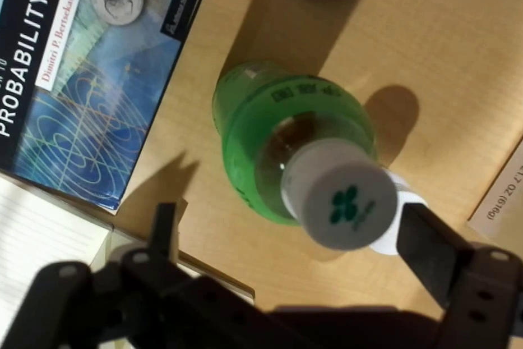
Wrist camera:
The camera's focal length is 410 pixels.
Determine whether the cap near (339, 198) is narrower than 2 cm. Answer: no
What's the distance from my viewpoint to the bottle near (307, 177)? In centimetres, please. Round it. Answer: The estimated depth of the bottle near (307, 177) from the camera is 12 cm.
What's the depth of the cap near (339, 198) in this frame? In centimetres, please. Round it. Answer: Along the camera's viewing axis, the cap near (339, 198) is 12 cm out.
